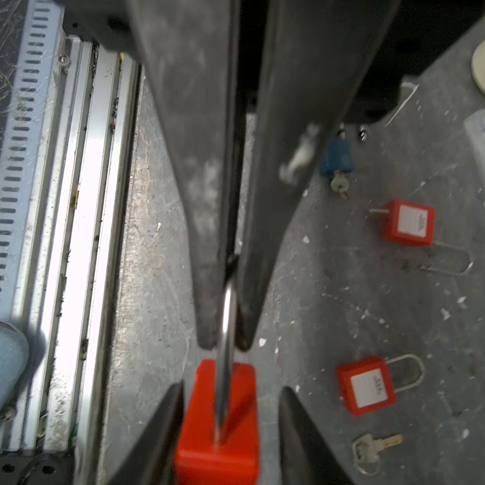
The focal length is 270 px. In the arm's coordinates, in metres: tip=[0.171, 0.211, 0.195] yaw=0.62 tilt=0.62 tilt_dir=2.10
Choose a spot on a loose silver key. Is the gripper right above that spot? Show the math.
Loose silver key: at (374, 448)
Where the gripper would land: (227, 397)
Gap right in the image ≈ 0.160 m
Gap up in the image ≈ -0.114 m
Image right, in the arm's axes = (cos(yaw), sin(yaw)) = (cos(0.62), sin(0.62)) = (0.814, 0.581)
Image up, in the arm's axes = (-sin(yaw), cos(yaw)) = (-0.581, 0.814)
Move = gap right × image right + gap up × image up = 0.160 × (0.814, 0.581) + (-0.114) × (-0.581, 0.814) = (0.196, 0.000) m
Target = tip + move = (0.171, 0.211) + (0.196, 0.000) = (0.367, 0.211) m
Distance to move = √(0.196² + 0.000²) = 0.196 m
Lined up (within 0.02 m)? 0.196 ≥ 0.02, so no
